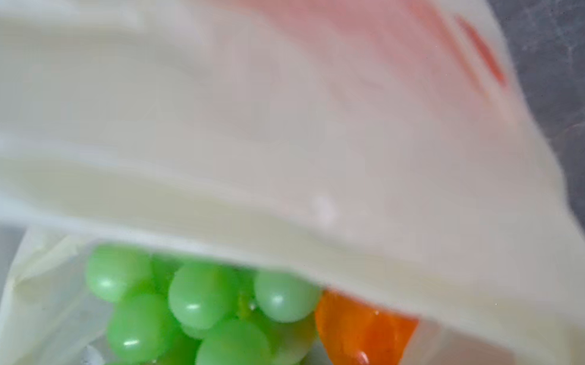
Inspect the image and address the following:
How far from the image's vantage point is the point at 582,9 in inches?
4.68

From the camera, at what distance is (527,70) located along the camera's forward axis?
126 mm

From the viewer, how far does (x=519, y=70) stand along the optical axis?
12.7cm

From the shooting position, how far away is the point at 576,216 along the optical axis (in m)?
0.114

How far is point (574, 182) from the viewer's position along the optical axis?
0.115 metres
